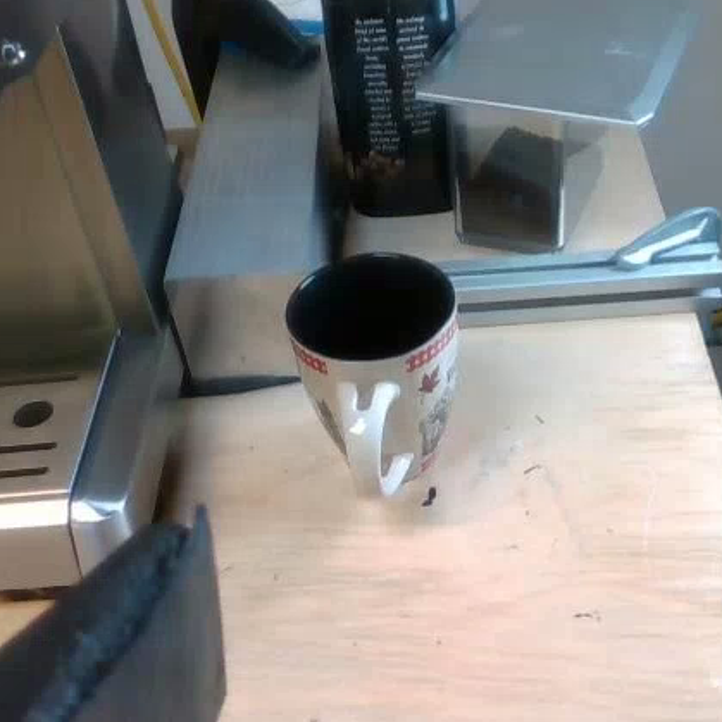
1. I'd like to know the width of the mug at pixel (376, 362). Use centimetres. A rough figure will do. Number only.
7
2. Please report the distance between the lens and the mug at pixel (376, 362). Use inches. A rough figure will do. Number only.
19
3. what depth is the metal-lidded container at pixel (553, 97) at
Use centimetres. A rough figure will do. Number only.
60
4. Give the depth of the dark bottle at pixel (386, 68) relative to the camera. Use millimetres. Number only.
641
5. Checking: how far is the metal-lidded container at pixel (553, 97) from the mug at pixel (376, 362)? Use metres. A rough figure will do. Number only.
0.22
